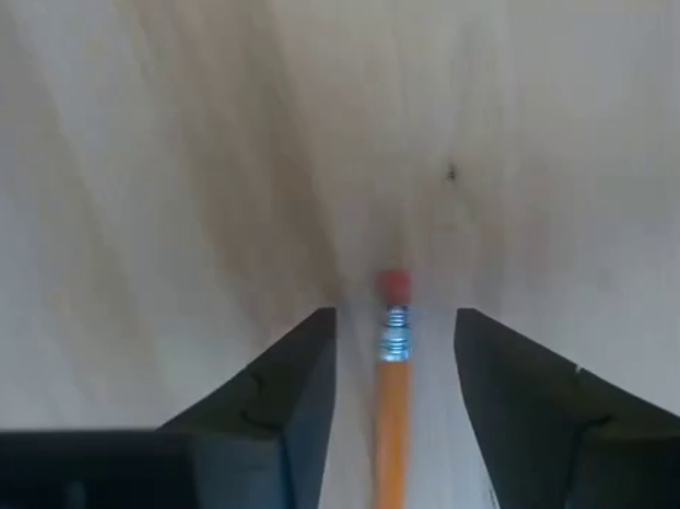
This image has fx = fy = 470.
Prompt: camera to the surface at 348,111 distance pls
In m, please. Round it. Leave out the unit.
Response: 0.10

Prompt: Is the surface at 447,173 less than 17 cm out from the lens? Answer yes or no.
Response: Yes

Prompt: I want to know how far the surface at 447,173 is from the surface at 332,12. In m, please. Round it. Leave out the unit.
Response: 0.04

